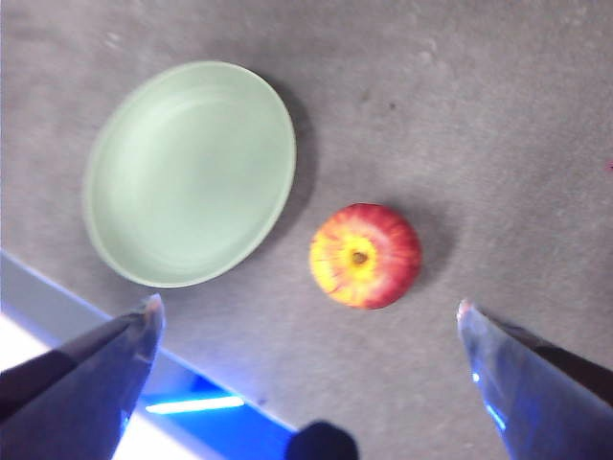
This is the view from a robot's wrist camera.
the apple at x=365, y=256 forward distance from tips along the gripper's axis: 13 cm.
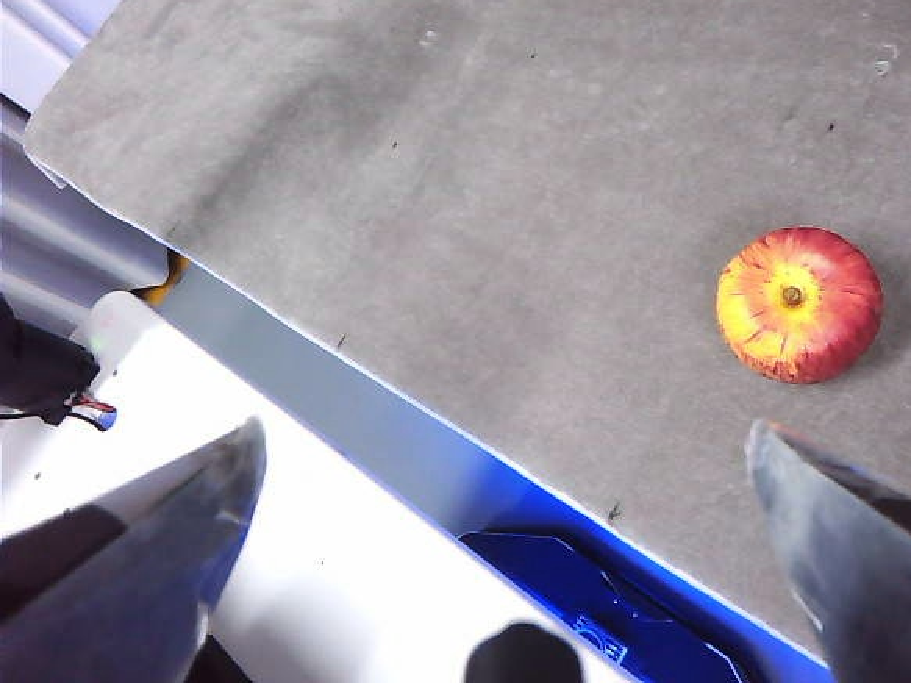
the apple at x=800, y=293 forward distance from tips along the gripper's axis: 18 cm.
